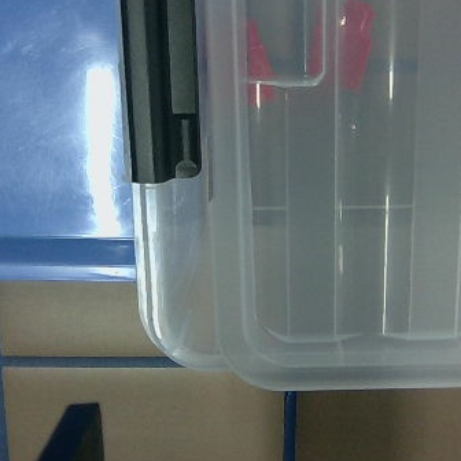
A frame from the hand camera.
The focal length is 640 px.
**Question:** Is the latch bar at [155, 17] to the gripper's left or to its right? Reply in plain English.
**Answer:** Measured against the claw, the latch bar at [155, 17] lies left.

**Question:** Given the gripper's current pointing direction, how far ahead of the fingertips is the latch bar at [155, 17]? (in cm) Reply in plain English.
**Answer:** The approach depth from the fingertips to the latch bar at [155, 17] is about 12.9 centimeters.

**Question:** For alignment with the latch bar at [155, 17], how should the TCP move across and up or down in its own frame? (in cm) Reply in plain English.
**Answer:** To center the latch bar at [155, 17] on the tool axis, the gripper moves 5.2 centimeters to the left and 11.6 centimeters up.

